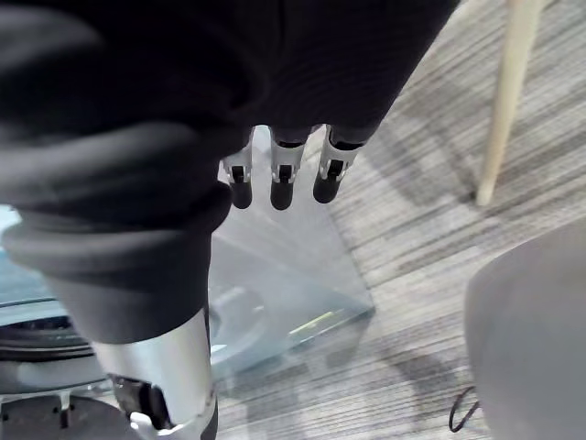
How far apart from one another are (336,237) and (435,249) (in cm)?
18.3

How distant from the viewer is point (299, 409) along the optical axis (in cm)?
57.1

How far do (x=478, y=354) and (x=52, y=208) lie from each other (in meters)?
0.556

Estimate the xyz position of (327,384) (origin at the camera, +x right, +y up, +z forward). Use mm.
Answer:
(85, -307, 552)

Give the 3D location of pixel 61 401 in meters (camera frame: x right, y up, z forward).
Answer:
(-0.313, -0.237, 0.380)

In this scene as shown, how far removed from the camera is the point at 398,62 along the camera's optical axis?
0.063m

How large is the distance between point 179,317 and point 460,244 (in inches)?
20.96

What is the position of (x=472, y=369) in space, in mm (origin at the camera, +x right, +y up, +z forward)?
(297, -219, 434)

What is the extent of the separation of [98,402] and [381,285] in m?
0.516

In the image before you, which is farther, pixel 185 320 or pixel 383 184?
pixel 383 184

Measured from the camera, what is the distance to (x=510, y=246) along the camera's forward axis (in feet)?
1.453

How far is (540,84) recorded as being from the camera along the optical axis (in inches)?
18.53

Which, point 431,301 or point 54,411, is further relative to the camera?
point 431,301

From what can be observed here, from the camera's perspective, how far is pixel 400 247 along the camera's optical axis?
0.535m

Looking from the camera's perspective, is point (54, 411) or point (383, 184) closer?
point (54, 411)

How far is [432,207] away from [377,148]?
0.181 m

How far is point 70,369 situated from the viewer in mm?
379

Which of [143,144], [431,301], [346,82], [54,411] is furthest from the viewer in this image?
[431,301]

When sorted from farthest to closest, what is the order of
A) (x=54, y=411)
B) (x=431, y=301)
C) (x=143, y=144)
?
(x=431, y=301) → (x=54, y=411) → (x=143, y=144)

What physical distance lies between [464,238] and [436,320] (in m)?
0.151

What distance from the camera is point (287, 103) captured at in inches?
2.71

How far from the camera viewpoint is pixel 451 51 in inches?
22.51

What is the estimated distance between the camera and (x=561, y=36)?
18.35 inches
